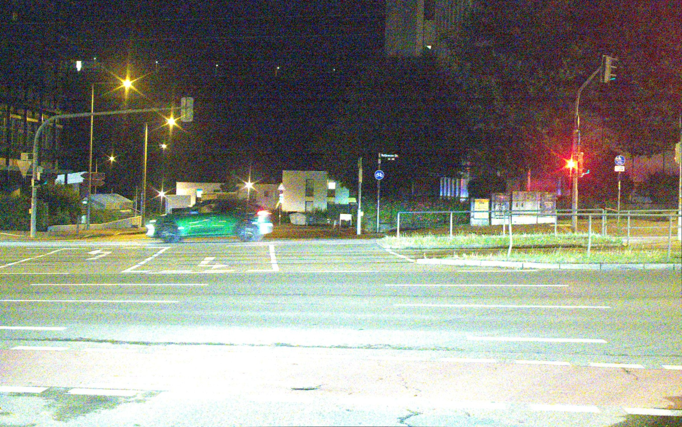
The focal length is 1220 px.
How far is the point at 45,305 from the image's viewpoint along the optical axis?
54.6 ft

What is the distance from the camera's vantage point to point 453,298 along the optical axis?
18197mm

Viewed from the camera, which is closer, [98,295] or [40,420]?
[40,420]

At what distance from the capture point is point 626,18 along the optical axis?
176 feet

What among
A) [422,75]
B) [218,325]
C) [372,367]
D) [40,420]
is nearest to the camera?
[40,420]

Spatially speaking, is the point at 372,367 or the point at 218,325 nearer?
the point at 372,367

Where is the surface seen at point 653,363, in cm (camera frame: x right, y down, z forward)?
(308, 150, 1191)

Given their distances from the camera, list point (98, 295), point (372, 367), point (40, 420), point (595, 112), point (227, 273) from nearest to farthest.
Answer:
point (40, 420)
point (372, 367)
point (98, 295)
point (227, 273)
point (595, 112)

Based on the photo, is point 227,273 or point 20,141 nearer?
point 227,273

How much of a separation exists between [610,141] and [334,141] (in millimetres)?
19951

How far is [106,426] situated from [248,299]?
31.9 ft

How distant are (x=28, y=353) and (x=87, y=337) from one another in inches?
56.7

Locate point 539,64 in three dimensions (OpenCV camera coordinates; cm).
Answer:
(1040, -747, 6322)

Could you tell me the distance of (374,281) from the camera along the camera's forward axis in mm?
21124

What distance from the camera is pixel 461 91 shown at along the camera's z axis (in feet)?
196

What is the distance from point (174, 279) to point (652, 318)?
8.91m

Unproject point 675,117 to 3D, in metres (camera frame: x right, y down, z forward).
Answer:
(17.20, -4.65, 62.10)

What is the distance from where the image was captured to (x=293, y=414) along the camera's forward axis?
875 centimetres

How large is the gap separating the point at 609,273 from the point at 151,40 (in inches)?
564

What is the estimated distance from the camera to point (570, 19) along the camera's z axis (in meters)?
52.4

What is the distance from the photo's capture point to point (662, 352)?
12.7 meters

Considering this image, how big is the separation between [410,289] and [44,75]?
5893cm

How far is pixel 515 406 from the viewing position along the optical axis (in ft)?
30.5
